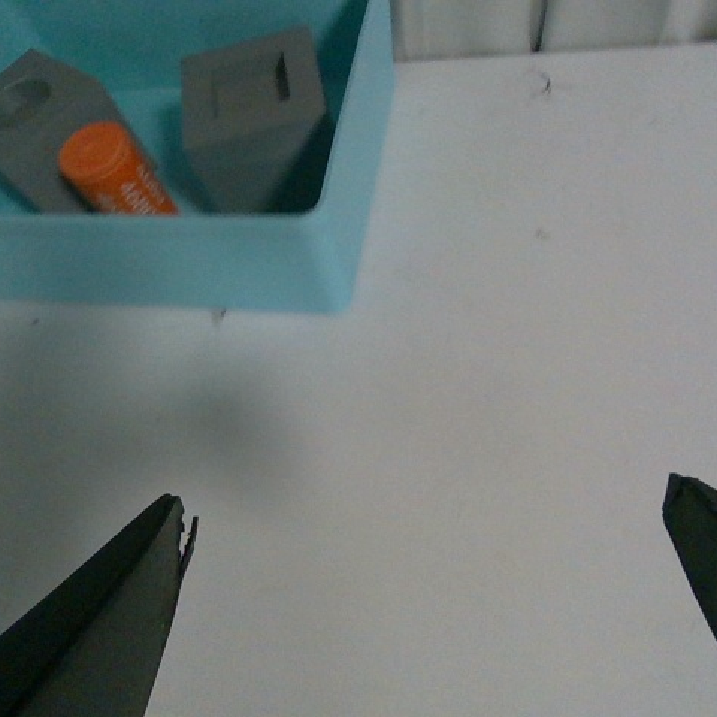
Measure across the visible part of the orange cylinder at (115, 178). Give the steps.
True size ≈ 4.6 cm
Opposite edges: (82, 198), (145, 160)
Size in pixels = √((145 − 82)² + (198 − 160)²) = 74 px
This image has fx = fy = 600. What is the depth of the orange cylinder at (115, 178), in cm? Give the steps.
Distance from the camera = focal length × true size ÷ size in pixels = 600 × 4.6 ÷ 74 = 37.3 cm
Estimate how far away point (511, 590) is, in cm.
29.4
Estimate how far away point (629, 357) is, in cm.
33.8
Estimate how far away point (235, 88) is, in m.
0.37
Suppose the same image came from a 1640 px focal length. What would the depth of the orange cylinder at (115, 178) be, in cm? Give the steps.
Distance from the camera = focal length × true size ÷ size in pixels = 1640 × 4.6 ÷ 74 = 101.9 cm
